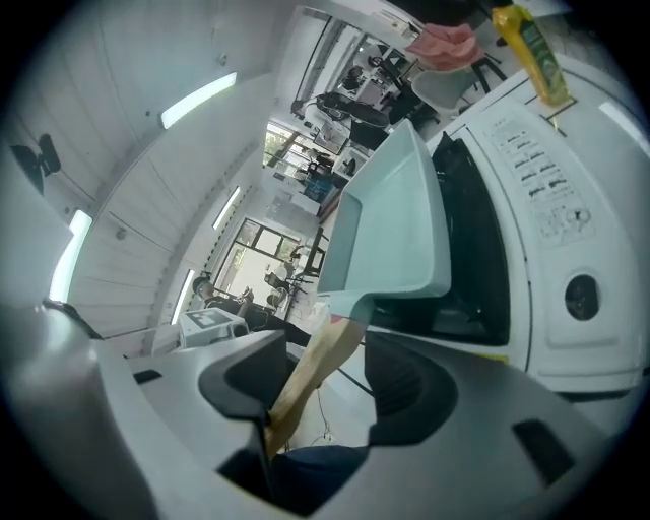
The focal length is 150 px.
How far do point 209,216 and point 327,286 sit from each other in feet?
12.54

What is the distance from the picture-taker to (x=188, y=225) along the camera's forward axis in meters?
2.42

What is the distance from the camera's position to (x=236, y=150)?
2762 millimetres

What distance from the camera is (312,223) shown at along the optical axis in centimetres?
523.2

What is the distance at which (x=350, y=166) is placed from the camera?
257.8 cm

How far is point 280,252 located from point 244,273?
1445 millimetres

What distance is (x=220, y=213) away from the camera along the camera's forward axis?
116.41 inches

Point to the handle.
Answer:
(315, 371)

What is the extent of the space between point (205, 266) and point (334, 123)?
4.79m

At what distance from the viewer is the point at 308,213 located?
5233 mm

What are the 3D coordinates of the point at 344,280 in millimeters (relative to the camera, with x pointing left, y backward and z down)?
(-29, -221, 33)

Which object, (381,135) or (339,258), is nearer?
(339,258)

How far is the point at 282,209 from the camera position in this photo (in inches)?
193.26

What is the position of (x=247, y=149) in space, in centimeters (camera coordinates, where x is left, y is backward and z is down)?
(195.2, -314.6, -274.5)

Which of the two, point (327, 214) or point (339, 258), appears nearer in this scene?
point (339, 258)

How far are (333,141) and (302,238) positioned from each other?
338.6 centimetres

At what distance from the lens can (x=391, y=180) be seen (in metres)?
0.19
